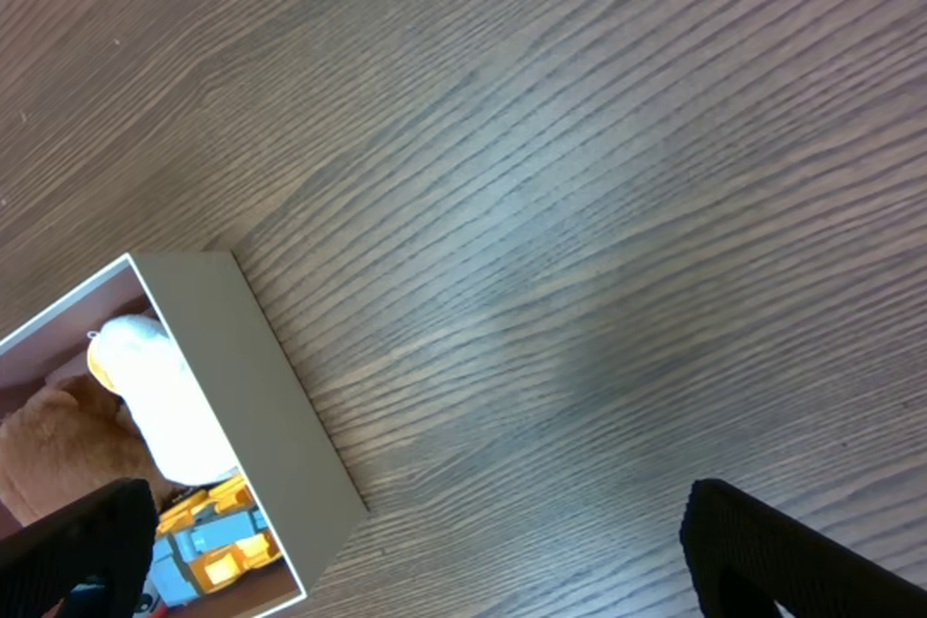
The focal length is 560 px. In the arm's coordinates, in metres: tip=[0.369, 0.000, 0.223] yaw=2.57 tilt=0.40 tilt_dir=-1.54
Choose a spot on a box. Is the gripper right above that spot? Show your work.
Box: at (193, 285)
Where the gripper would land: (508, 329)
Error right in the image ≈ -0.168 m
Error up in the image ≈ 0.025 m
Image right, in the arm's axes = (cos(yaw), sin(yaw)) = (cos(2.57), sin(2.57)) = (-0.841, 0.541)
Image up, in the arm's axes = (-sin(yaw), cos(yaw)) = (-0.541, -0.841)
Move = error right × image right + error up × image up = -0.168 × (-0.841, 0.541) + 0.025 × (-0.541, -0.841) = (0.128, -0.112) m
New position = tip + move = (0.369, 0.000) + (0.128, -0.112) = (0.497, -0.112) m
Distance to move = √(0.128² + (-0.112)²) = 0.170 m
Lined up (within 0.02 m)? 0.170 ≥ 0.02, so no
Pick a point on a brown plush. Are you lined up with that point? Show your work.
Brown plush: at (69, 447)
Where the gripper would land: (508, 329)
Error right in the image ≈ -0.252 m
Error up in the image ≈ -0.073 m
Image right, in the arm's axes = (cos(yaw), sin(yaw)) = (cos(2.57), sin(2.57)) = (-0.841, 0.541)
Image up, in the arm's axes = (-sin(yaw), cos(yaw)) = (-0.541, -0.841)
Move = error right × image right + error up × image up = -0.252 × (-0.841, 0.541) + (-0.073) × (-0.541, -0.841) = (0.251, -0.075) m
New position = tip + move = (0.369, 0.000) + (0.251, -0.075) = (0.620, -0.075) m
Distance to move = √(0.251² + (-0.075)²) = 0.262 m
Lined up (within 0.02 m)? 0.262 ≥ 0.02, so no
